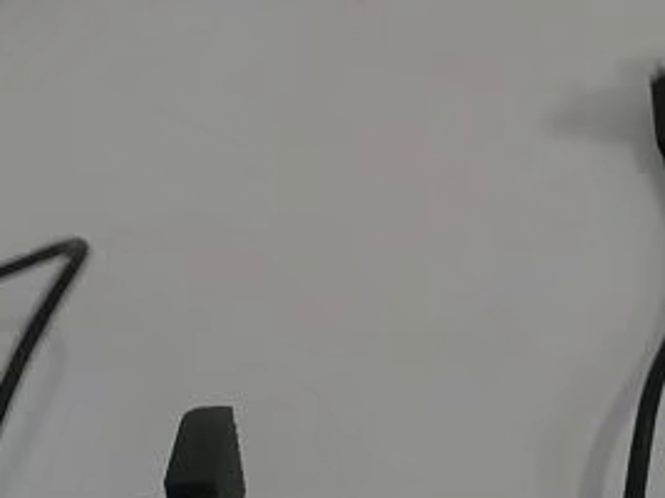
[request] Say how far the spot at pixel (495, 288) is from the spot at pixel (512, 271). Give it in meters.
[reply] 0.009 m.
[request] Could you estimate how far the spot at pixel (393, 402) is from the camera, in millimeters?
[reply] 320 mm.
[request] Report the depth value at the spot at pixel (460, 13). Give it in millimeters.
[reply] 443 mm.
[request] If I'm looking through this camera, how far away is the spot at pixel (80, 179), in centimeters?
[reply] 43.8 cm.
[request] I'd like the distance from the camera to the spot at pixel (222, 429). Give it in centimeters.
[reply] 16.8 cm.
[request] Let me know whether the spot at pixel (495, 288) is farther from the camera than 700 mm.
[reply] No.
